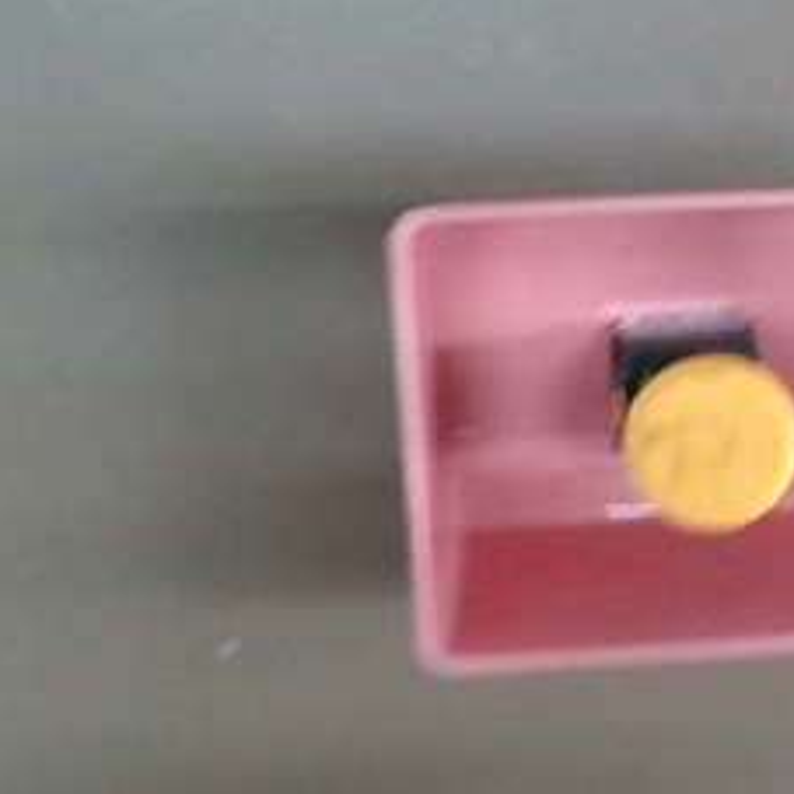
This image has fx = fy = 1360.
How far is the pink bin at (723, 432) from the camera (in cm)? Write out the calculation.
Physical size ≈ 12.1 cm
Edges: (711, 194), (735, 655)
Size in the image = √((735 - 711)² + (655 - 194)²) = 462 px
Depth = focal length · physical size / size in the image = 1360 · 12.1 / 462 = 35.6 cm
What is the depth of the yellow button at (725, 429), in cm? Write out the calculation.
Physical size ≈ 3.7 cm
Edges: (654, 501), (775, 380)
Size in the image = √((775 - 654)² + (501 - 380)²) = 171 px
Depth = focal length · physical size / size in the image = 1360 · 3.7 / 171 = 29.4 cm
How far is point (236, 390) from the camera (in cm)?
36.4
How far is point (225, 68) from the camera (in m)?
0.344
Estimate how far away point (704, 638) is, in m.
0.322
